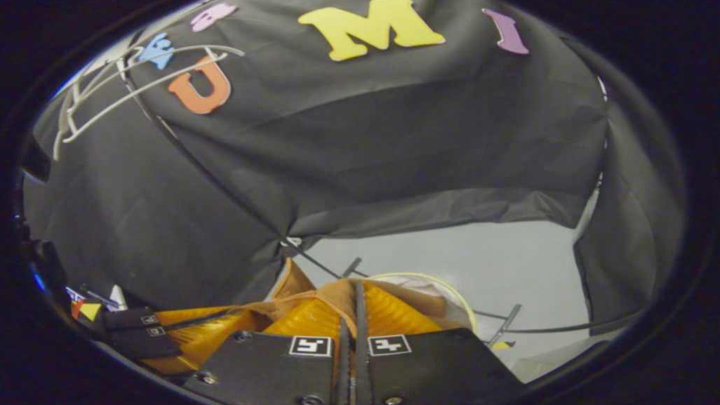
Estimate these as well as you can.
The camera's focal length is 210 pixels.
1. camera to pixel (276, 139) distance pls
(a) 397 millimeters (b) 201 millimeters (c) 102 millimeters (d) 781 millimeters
d
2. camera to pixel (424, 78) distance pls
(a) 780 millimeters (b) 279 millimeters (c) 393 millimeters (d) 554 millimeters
d
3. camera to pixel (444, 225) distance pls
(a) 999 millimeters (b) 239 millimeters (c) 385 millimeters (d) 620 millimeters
a
